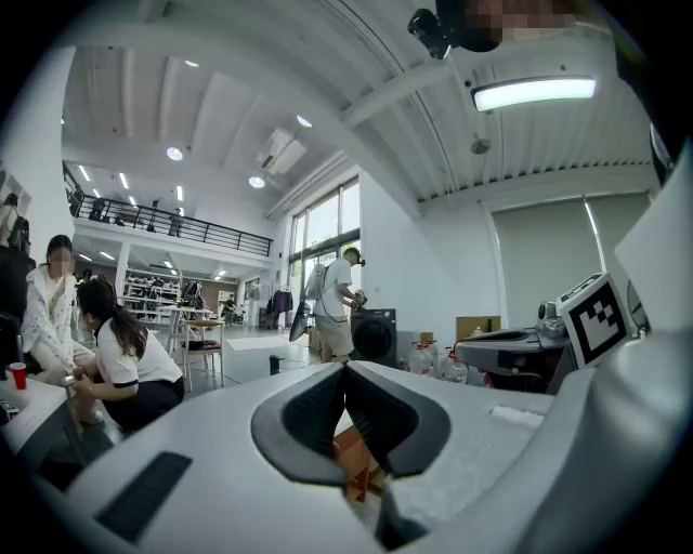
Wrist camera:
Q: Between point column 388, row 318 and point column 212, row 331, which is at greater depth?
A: point column 212, row 331
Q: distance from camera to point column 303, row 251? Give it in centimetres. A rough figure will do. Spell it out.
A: four hundred ninety-seven centimetres
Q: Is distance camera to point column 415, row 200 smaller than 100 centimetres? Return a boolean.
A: false
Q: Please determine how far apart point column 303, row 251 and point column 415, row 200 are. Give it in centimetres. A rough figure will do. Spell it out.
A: three hundred fifty-seven centimetres
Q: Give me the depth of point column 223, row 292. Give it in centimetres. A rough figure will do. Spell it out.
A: five hundred thirty-nine centimetres
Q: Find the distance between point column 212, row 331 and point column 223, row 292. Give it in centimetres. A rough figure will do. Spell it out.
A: two hundred twenty-four centimetres
